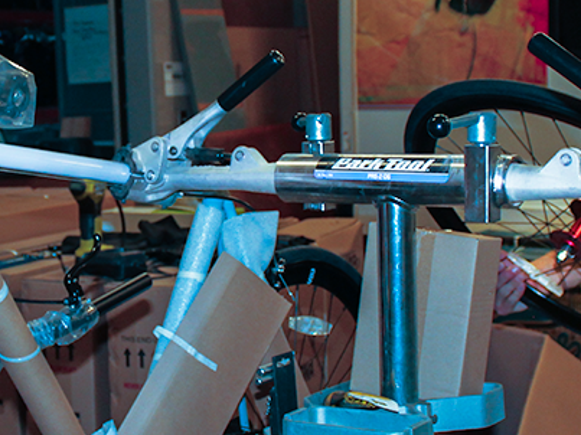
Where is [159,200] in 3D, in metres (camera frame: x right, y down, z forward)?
(-0.20, -0.03, 1.65)

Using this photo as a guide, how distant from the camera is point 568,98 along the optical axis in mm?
1804

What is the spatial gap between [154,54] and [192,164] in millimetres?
4156

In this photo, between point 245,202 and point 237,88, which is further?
point 245,202

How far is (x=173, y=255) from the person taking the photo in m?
3.01

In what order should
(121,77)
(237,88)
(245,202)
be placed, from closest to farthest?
(237,88) → (245,202) → (121,77)

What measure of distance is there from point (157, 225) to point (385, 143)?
7.83 ft

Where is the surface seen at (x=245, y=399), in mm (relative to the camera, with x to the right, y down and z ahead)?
(-91, 362, 2133)

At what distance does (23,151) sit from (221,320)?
451 mm

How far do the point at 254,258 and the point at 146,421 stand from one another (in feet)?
1.07

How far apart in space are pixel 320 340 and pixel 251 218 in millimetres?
1094

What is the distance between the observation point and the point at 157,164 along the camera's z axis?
5.26 ft

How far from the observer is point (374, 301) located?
1.59m

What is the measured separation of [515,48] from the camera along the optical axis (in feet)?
16.5

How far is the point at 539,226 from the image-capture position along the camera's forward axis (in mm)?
2423

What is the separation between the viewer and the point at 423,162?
1.25m

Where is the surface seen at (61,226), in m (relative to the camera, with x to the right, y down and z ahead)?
(-0.82, 0.03, 3.75)

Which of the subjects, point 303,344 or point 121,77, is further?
point 121,77

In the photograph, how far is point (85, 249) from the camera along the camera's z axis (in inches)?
123

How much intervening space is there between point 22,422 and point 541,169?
7.18 feet

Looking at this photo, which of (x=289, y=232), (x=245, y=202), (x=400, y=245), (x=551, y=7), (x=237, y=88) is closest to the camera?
(x=400, y=245)

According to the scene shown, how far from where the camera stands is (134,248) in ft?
10.2
